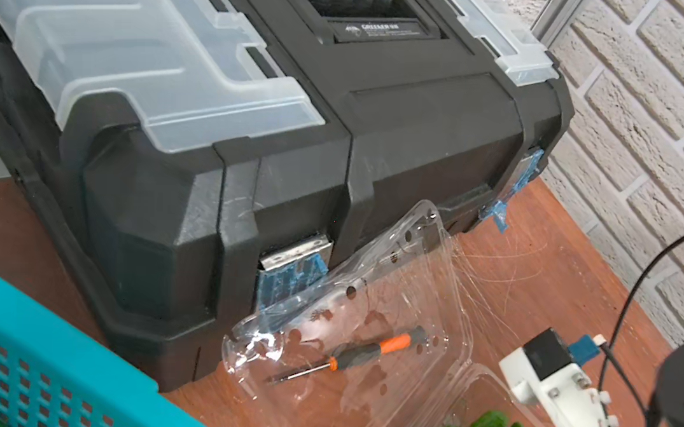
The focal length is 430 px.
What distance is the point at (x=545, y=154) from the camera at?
Approx. 38.4 centimeters
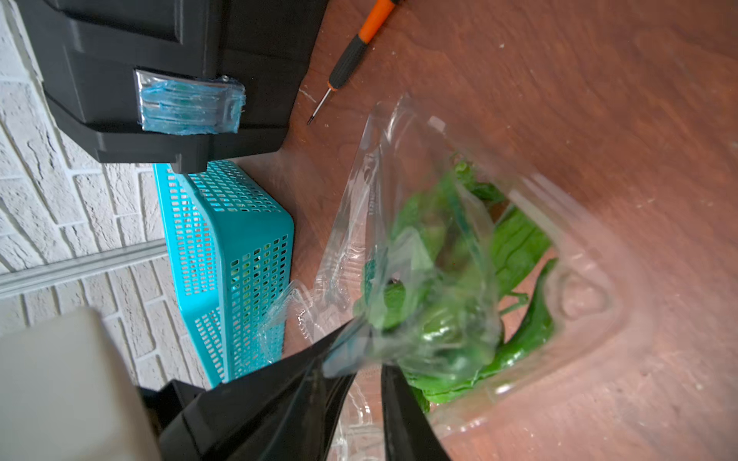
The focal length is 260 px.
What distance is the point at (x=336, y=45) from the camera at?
Approx. 21.5 centimeters
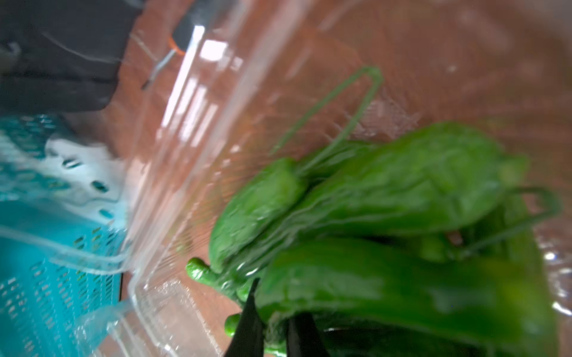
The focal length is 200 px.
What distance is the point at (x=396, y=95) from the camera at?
Approx. 7.5 centimeters
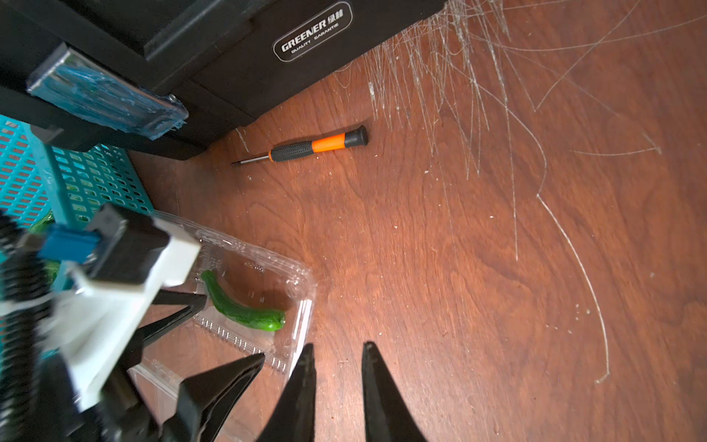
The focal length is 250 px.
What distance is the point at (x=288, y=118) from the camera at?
Approx. 23.9 centimeters
